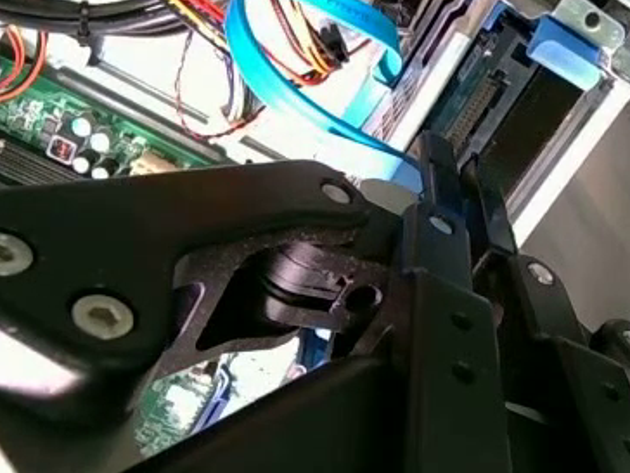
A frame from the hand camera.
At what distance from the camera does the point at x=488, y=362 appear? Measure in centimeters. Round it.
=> 9
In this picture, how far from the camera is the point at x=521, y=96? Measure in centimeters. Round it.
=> 16
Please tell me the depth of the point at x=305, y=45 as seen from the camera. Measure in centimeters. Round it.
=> 24
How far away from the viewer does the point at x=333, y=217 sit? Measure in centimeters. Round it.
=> 11
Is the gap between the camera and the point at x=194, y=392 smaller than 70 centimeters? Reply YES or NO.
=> YES.
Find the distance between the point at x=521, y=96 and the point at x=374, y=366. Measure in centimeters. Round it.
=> 9
